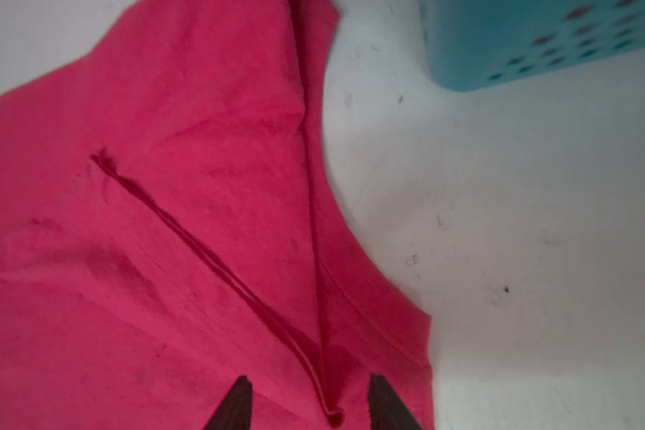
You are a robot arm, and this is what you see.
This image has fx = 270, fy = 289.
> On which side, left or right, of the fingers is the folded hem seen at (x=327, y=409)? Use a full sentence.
In this image, the folded hem seen at (x=327, y=409) sits on the gripper's right.
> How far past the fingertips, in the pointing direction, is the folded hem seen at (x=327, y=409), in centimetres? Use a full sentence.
The forward distance from the fingertips along the tool axis to the folded hem seen at (x=327, y=409) is 2.1 centimetres.
